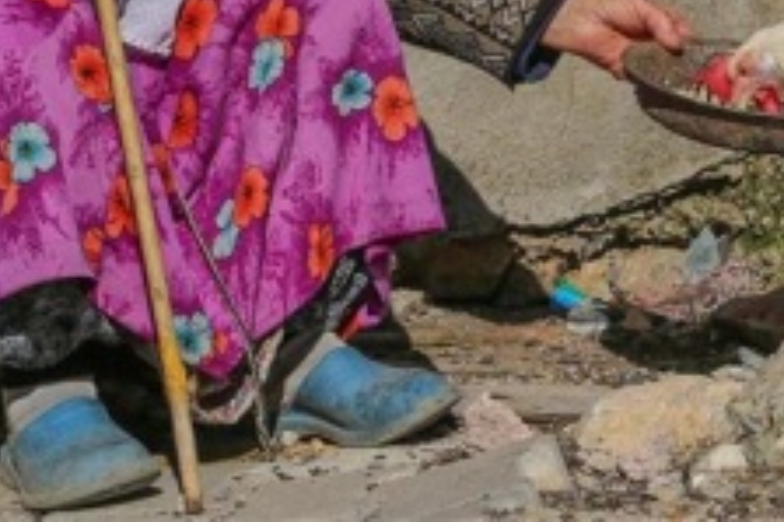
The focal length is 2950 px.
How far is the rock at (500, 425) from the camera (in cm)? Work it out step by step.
Edges: (459, 428), (534, 428)
Real size ≈ 12.4 cm
Apparent size = 534 − 459 = 75 px
Distance = focal length × real size ÷ apparent size = 2950 × 12.4 ÷ 75 = 487.7 cm
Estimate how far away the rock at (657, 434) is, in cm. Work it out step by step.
Edges: (571, 439), (743, 386)
Real size ≈ 28.1 cm
Apparent size = √((743 − 571)² + (439 − 386)²) = 180 px
Distance = focal length × real size ÷ apparent size = 2950 × 28.1 ÷ 180 = 460.5 cm
